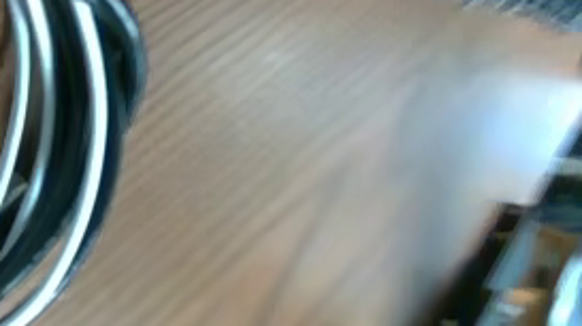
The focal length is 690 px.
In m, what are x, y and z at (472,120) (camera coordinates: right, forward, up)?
(0.110, 0.472, 0.026)

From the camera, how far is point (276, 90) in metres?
0.25

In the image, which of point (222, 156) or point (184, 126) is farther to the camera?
point (222, 156)

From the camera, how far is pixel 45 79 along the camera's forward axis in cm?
14.5

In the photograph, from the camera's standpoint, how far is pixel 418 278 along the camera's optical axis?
1.496 ft

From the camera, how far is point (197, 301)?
234mm

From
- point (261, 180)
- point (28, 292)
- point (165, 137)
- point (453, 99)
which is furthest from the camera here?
point (453, 99)

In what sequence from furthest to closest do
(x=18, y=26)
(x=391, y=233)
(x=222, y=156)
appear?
(x=391, y=233), (x=222, y=156), (x=18, y=26)

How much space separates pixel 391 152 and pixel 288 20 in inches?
5.23

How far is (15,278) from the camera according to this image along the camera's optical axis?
5.66 inches

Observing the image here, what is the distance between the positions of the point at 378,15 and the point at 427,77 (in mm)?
80

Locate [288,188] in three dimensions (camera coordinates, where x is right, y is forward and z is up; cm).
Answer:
(-0.2, 27.5, -1.0)

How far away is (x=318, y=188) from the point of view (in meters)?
0.30

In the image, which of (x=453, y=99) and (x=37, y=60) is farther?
(x=453, y=99)

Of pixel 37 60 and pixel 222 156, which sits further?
pixel 222 156

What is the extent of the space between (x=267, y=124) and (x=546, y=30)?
1.315 ft

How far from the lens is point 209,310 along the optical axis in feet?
0.80

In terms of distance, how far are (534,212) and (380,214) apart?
0.29 metres

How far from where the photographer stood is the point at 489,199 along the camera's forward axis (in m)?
0.56

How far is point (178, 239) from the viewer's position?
0.22 metres

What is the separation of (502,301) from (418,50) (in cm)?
25.7

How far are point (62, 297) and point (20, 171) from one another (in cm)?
4.2

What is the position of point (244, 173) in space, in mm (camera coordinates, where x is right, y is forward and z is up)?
(-17, 243, -4)
